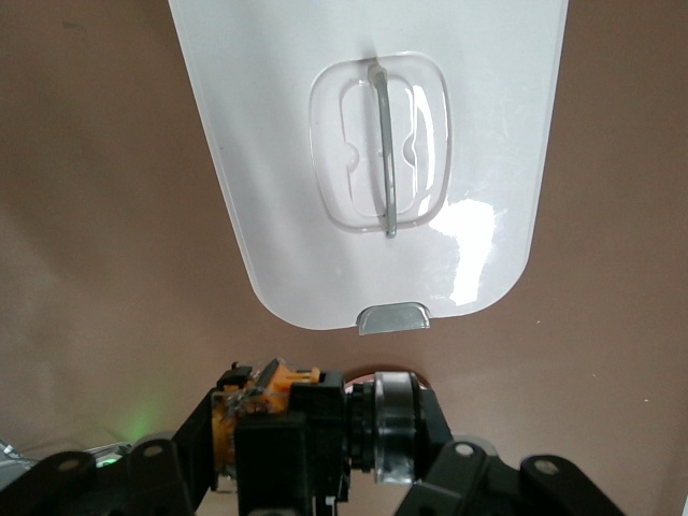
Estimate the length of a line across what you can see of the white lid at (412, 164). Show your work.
Real size ≈ 23.5 cm
Edge pixels: (215, 164), (543, 164)
Apparent size = 543 − 215 = 328 px
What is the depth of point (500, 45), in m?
0.256
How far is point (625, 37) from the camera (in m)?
0.392
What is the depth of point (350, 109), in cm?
27.5
